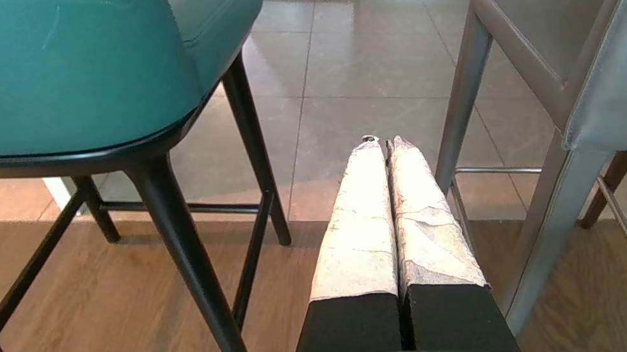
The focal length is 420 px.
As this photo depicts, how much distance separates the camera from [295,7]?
6.892 feet

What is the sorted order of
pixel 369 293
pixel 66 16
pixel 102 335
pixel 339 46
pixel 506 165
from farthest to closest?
pixel 339 46
pixel 506 165
pixel 102 335
pixel 66 16
pixel 369 293

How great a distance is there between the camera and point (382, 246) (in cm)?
8.8

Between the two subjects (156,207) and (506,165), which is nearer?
(156,207)

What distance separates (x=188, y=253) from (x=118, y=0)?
0.28 metres

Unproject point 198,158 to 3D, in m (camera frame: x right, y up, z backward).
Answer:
(-0.327, 0.050, -1.215)

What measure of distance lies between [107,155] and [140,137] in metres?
0.03

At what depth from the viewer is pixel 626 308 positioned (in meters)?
0.79

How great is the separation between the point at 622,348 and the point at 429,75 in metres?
1.08

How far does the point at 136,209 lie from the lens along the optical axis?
86.8 centimetres

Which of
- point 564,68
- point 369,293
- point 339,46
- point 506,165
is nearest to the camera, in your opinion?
point 369,293

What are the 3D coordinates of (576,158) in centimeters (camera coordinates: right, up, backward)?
(24.9, 1.6, -37.2)

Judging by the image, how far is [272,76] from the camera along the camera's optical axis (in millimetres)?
1579

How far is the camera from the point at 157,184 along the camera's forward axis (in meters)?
0.42

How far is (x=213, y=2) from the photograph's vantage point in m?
0.44

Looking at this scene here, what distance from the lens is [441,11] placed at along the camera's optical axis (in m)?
2.01

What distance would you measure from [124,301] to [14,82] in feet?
2.20

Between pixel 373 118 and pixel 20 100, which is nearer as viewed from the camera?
pixel 20 100

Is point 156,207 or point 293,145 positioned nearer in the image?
point 156,207

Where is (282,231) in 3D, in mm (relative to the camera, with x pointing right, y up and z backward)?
(-67, -122, -924)

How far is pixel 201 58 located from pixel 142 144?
3.65 inches

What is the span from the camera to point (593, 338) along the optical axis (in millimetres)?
749

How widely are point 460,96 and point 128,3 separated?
59.4 cm
